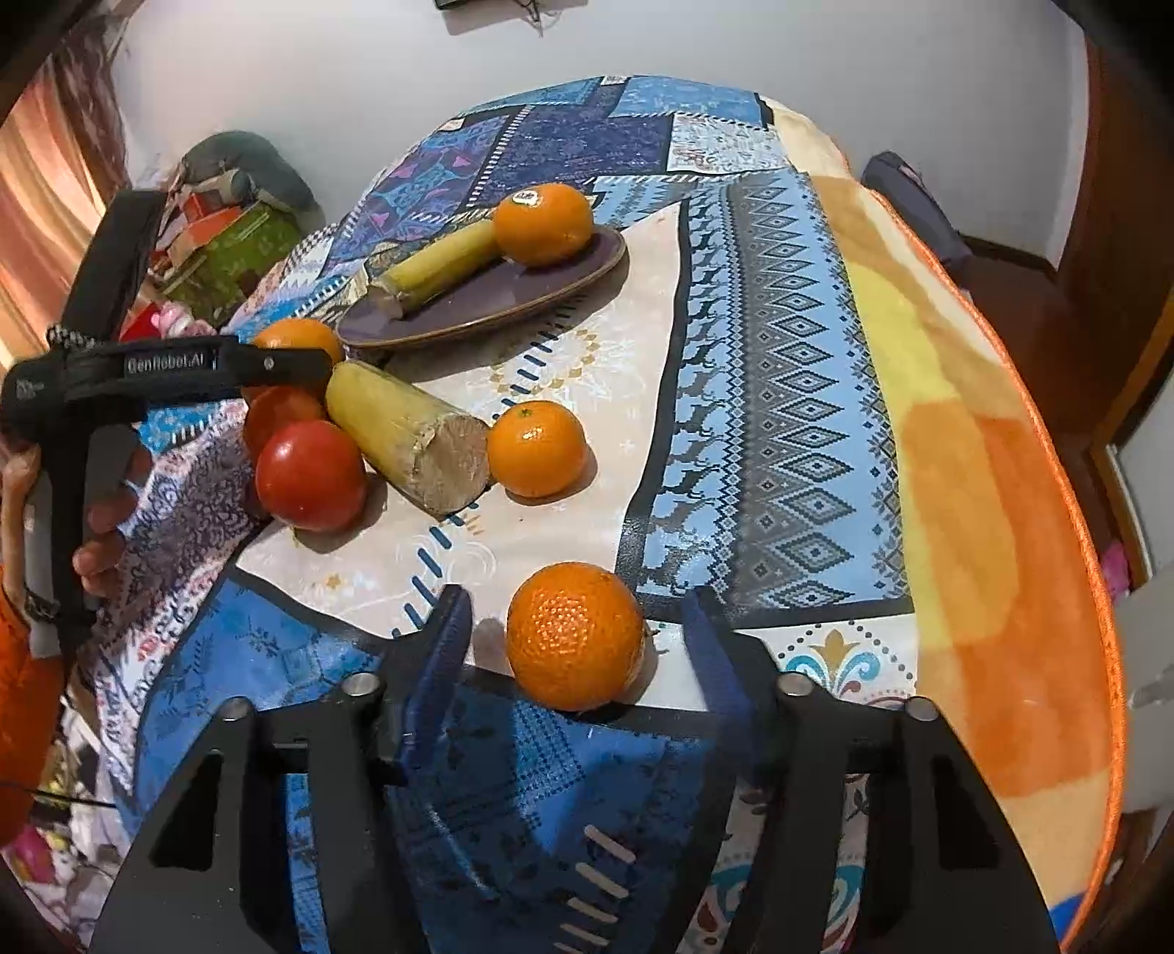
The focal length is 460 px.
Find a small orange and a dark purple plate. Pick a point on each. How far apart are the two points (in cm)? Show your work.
Small orange: pixel (536, 448), depth ≈ 14.5 cm
Dark purple plate: pixel (507, 293), depth ≈ 26.1 cm
Gap across the image ≈ 11.1 cm
Depth gap = 26.1 - 14.5 = 11.6 cm
Straight-line distance = √(gap across the image² + depth gap²) = √(11.1² + 11.6²) = 16.1 cm
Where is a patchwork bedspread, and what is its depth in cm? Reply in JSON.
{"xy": [813, 435], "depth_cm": 14.0}
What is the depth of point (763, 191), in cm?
20.9
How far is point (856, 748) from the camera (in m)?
0.06
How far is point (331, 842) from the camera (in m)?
0.04
